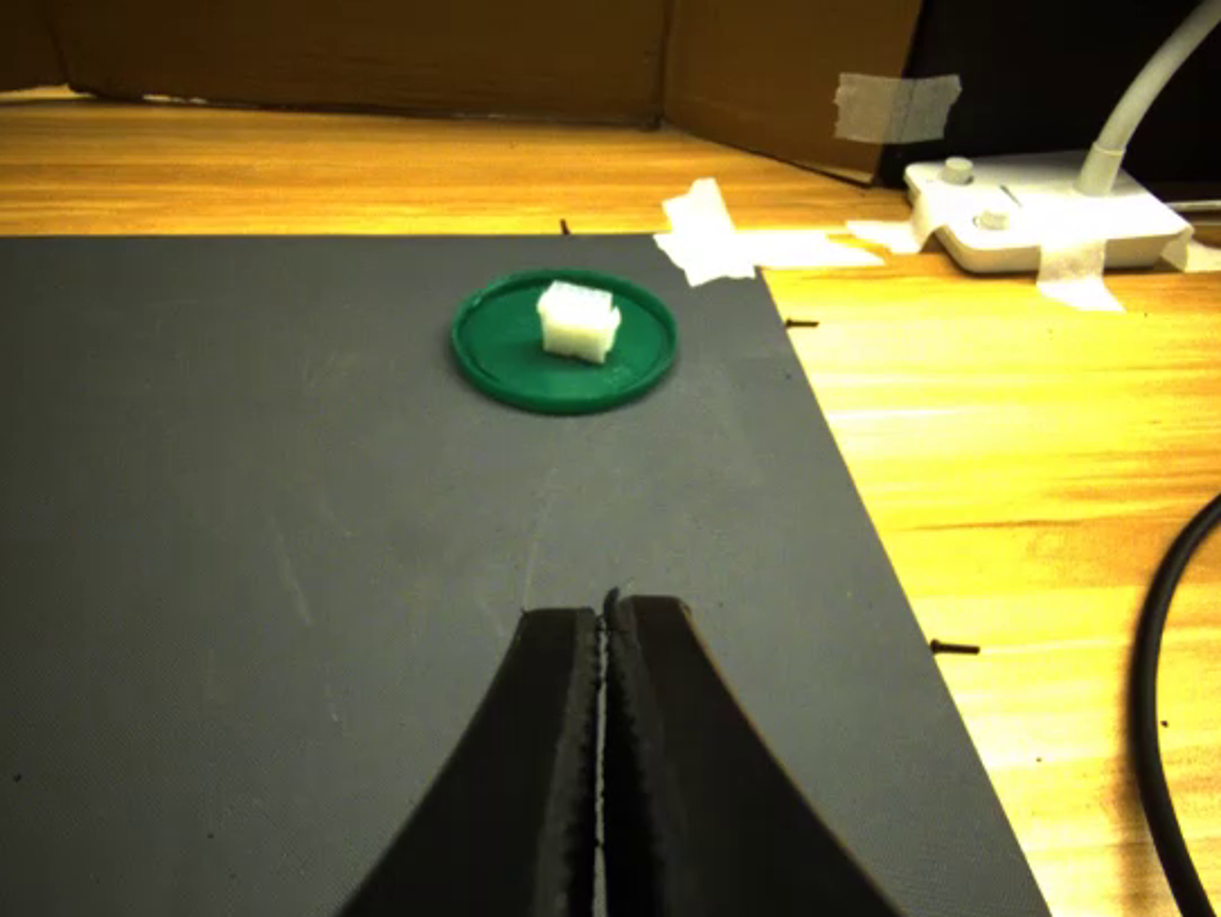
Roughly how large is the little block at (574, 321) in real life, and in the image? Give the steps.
Actual size ≈ 3.3 cm
Opposite edges: (536, 313), (618, 331)
Size in pixels = sqrt((618 - 536)^2 + (331 - 313)^2) = 84 px
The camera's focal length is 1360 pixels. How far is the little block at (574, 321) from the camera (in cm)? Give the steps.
Depth = focal length * actual size / size in pixels = 1360 * 3.3 / 84 = 53.4 cm
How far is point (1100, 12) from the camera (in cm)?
64.8
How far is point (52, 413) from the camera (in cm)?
49.7
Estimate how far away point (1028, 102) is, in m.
0.685
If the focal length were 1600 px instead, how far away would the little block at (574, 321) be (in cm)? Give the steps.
Depth = focal length * actual size / size in pixels = 1600 * 3.3 / 84 = 62.9 cm
